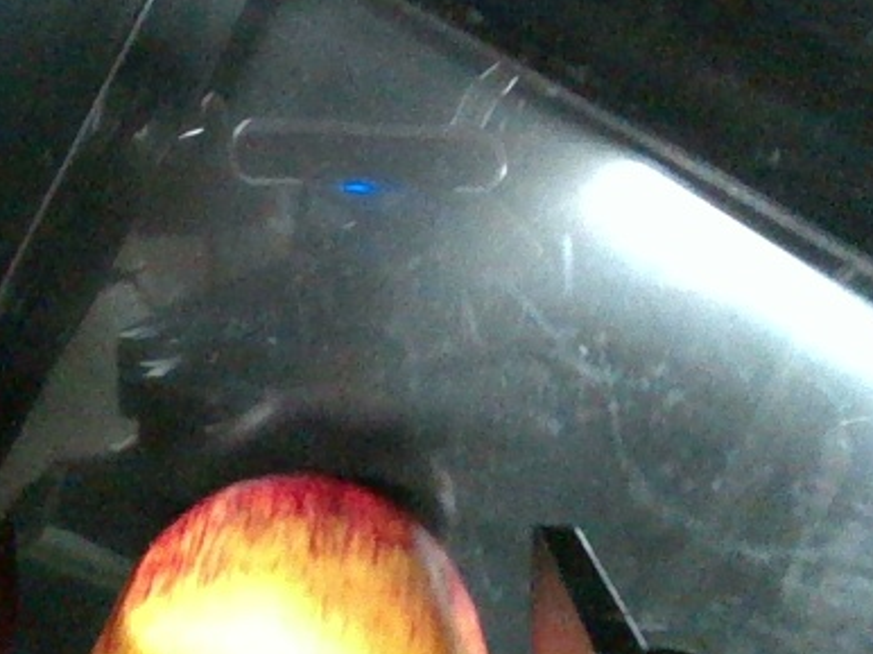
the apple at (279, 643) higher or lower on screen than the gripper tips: lower
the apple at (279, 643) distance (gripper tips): 5.2cm
